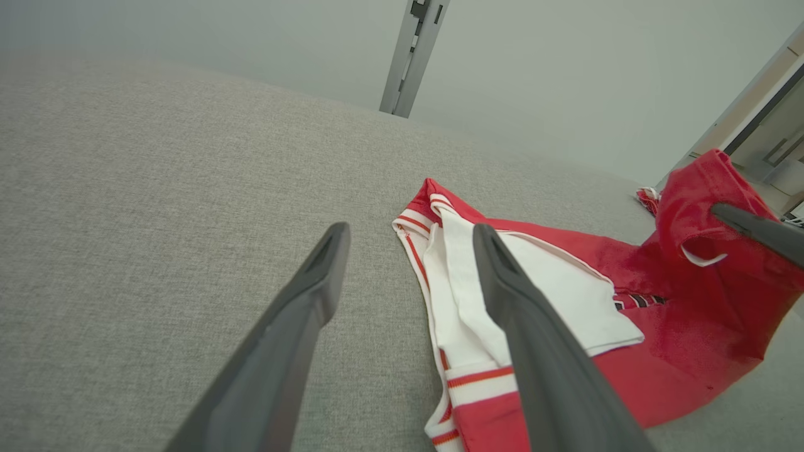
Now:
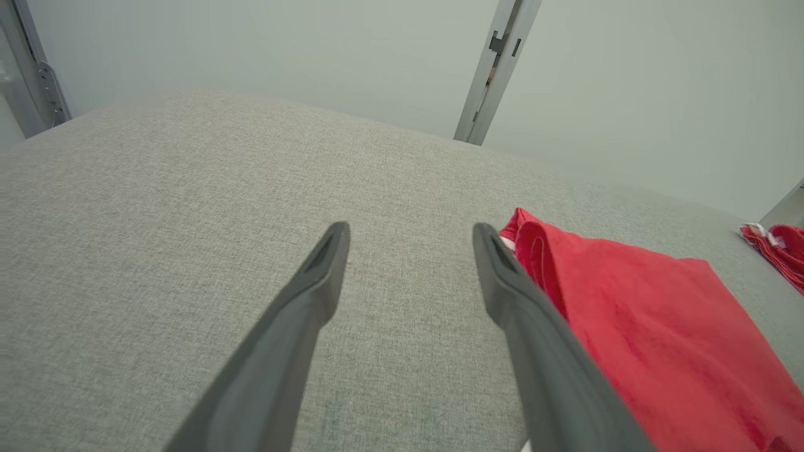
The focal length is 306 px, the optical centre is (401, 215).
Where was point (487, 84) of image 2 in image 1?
[411, 52]
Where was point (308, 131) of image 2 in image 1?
[194, 97]
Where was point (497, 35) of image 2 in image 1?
[418, 1]
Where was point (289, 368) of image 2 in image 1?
on the gripper
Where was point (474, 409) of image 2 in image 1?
[369, 396]
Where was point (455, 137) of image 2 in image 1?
[380, 108]
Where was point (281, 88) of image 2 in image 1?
[177, 50]
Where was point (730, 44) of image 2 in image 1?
[635, 20]
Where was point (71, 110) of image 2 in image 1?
out of view
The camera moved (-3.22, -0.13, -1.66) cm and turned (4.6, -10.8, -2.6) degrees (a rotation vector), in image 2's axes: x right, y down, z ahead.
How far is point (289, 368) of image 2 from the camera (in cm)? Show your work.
Same point in image 1: it moves with the camera, so can't triangulate
Depth by eye ≈ 6.2 cm
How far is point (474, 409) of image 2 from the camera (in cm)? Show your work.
Same point in image 1: (369, 396)
Lens distortion: small
With the camera's turn undone = (369, 396) rotated by (-4.6, 10.8, 2.6) degrees = (418, 430)
Disparity in x = 418 - 474 = -56 px
Pixels from centre = 418 - 401 = 17 px
Depth = (focal length · move right - pixels from centre · move ahead) / disparity = (306 · (-3.22) - 17 · (-1.66)) / (-56) = (-985.32 - (-28.22)) / (-56) = -957.1 / (-56) = 17.1 cm
